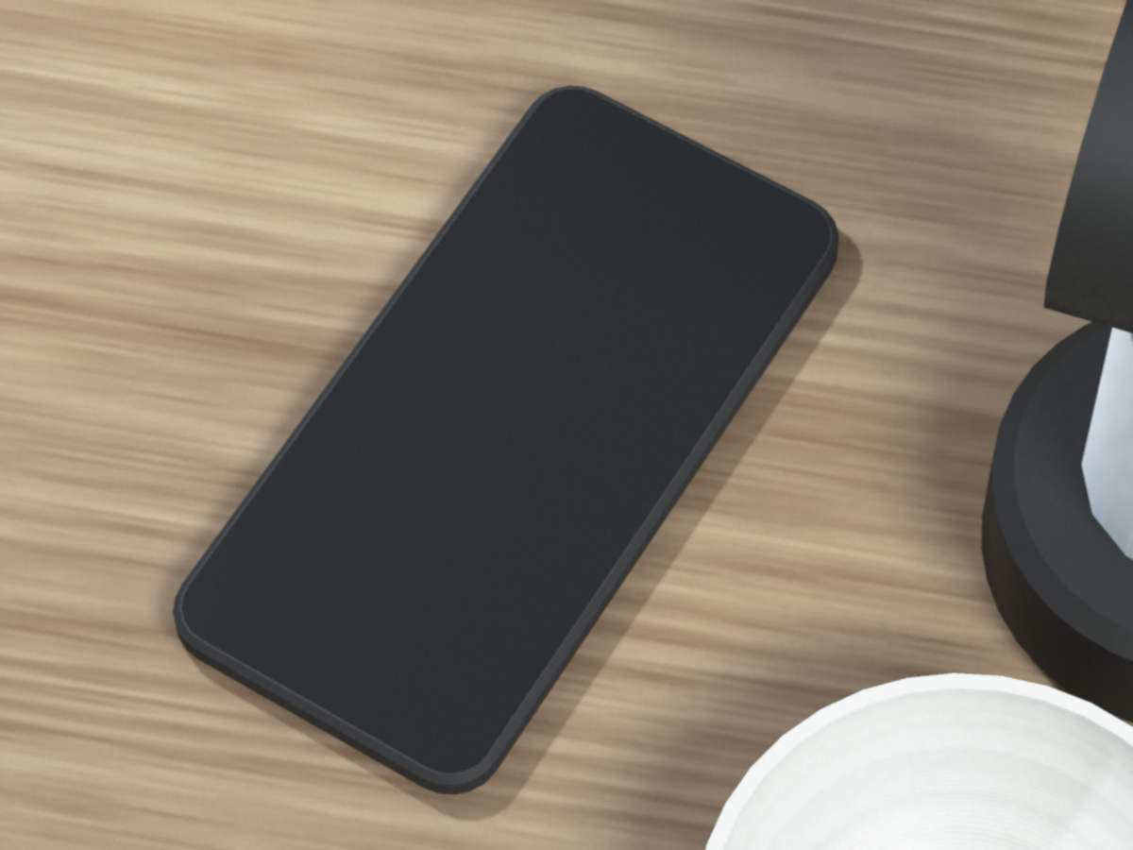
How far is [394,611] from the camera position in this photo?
79.0 cm

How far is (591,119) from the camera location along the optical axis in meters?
0.845

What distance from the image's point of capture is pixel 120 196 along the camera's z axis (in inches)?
33.34

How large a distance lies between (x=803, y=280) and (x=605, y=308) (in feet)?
0.139

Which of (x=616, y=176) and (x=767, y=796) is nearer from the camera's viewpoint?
(x=767, y=796)

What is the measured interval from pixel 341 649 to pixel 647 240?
0.374 ft

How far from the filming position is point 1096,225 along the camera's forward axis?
655 mm

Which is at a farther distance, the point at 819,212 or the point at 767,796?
the point at 819,212

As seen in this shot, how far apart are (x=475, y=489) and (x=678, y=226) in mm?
76

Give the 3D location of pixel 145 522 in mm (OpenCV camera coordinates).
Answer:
(-87, 20, 809)

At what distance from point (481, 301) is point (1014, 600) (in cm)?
13.1

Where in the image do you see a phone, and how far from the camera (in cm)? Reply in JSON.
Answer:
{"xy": [506, 438], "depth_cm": 80.8}

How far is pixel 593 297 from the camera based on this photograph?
824 millimetres

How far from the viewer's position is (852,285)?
0.834 m

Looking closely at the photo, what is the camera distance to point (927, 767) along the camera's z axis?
2.510 ft

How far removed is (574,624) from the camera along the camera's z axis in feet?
2.586

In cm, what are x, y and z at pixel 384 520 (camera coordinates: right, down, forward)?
(-3.7, 2.0, 80.0)
